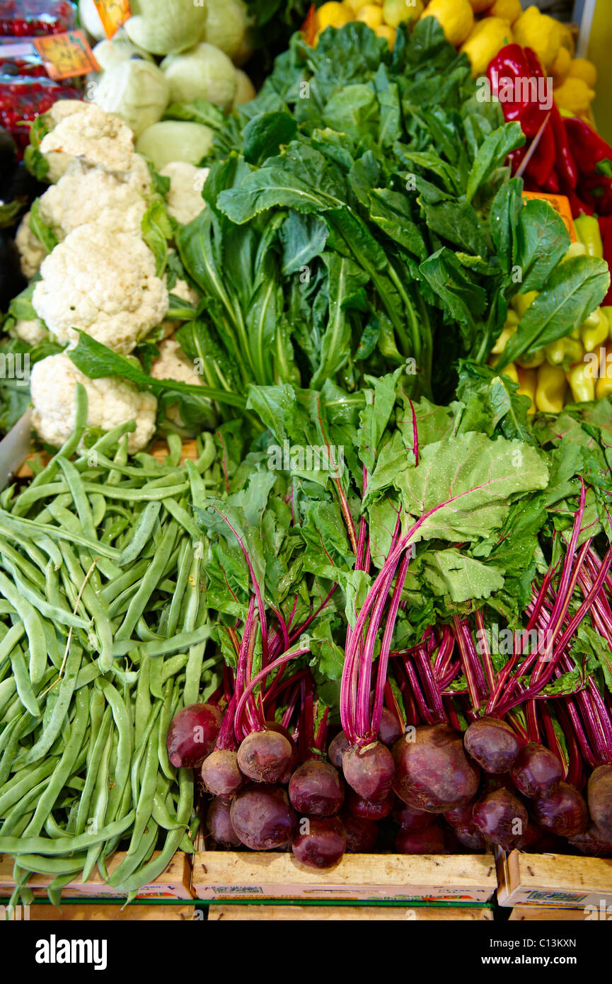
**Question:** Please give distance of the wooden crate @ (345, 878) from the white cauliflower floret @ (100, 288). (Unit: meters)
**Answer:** Approx. 0.742 meters.

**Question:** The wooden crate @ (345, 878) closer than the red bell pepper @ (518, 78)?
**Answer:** Yes.

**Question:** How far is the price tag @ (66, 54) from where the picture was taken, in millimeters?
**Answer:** Approx. 1045 millimeters.

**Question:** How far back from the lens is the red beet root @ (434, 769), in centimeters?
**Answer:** Approx. 58.3 centimeters.

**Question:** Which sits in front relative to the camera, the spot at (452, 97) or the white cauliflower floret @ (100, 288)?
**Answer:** The white cauliflower floret @ (100, 288).

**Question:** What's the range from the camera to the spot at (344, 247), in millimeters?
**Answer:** Approx. 805 millimeters.

